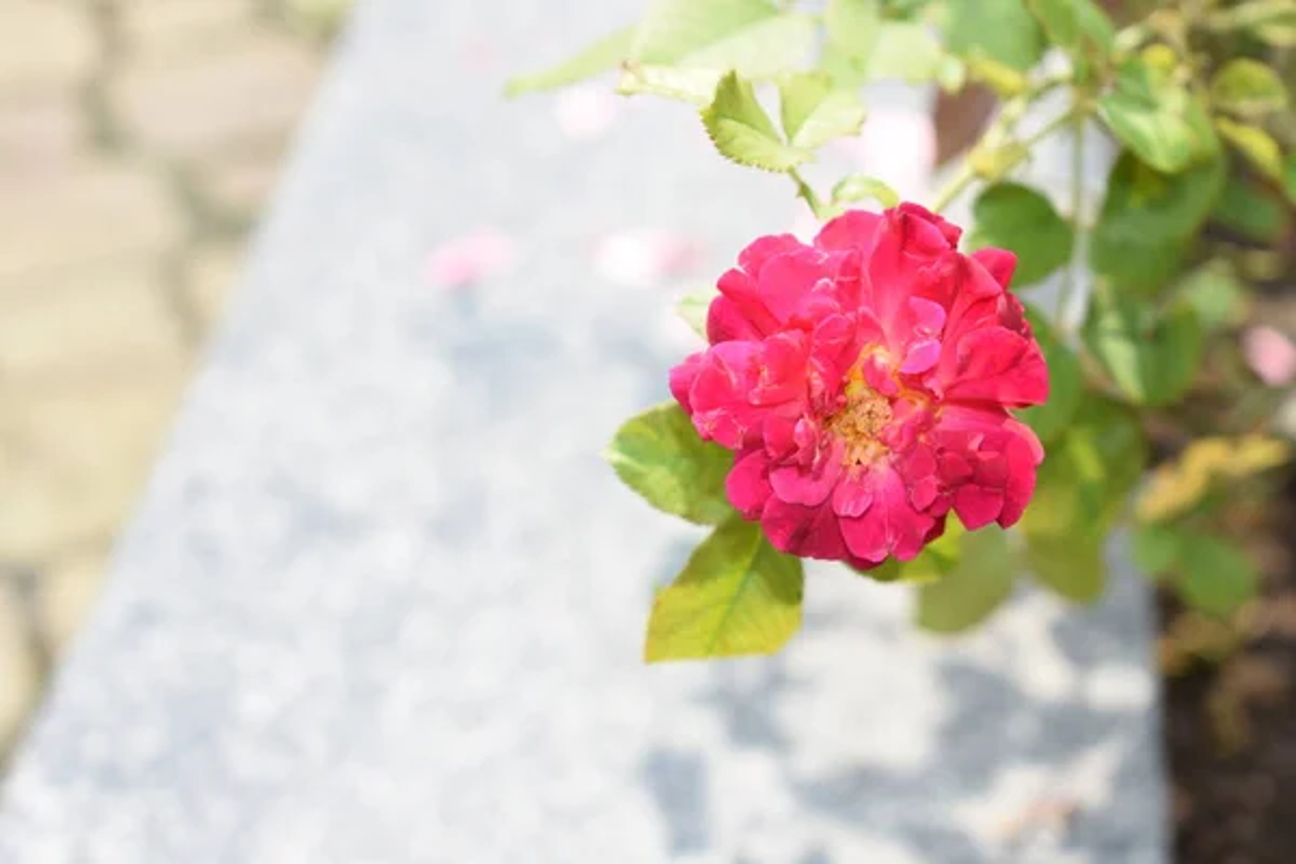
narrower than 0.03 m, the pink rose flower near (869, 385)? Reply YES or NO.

NO

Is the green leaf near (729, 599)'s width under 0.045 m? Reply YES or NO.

YES

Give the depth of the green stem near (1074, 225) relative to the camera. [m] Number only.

0.475

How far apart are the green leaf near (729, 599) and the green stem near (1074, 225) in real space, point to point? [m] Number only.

0.121

